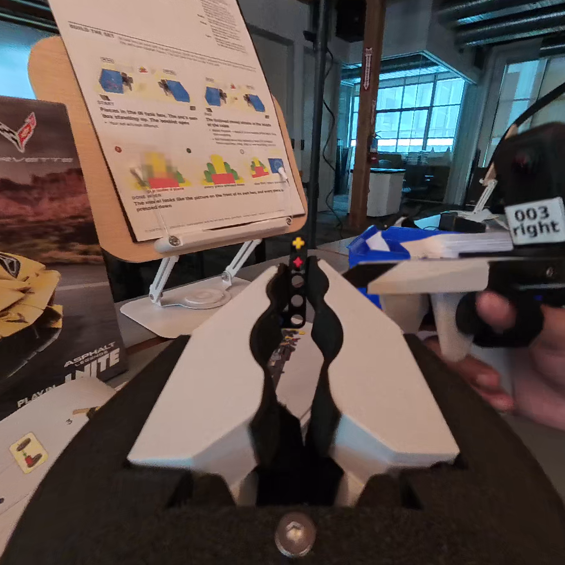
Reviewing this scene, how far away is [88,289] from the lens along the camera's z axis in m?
0.330

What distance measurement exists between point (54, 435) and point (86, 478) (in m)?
0.259

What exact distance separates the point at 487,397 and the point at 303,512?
21.7 cm

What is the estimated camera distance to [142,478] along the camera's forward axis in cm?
6.0

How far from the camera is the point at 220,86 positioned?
495 mm

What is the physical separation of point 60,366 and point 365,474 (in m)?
0.342

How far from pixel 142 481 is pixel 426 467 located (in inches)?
2.10

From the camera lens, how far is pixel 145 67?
0.424 m

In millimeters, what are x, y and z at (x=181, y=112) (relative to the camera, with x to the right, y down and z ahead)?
(-126, -212, 445)

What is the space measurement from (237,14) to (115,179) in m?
0.368

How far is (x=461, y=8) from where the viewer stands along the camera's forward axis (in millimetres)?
4563

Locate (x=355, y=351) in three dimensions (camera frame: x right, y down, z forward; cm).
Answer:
(2.0, 1.9, 8.8)

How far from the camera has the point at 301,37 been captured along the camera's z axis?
4.927 meters

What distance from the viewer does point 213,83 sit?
486mm

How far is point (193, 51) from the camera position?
0.475 m

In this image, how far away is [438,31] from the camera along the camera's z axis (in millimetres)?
4809

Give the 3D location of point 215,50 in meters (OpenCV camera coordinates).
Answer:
(-0.092, -0.327, 0.503)

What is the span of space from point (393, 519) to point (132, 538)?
4.0 cm
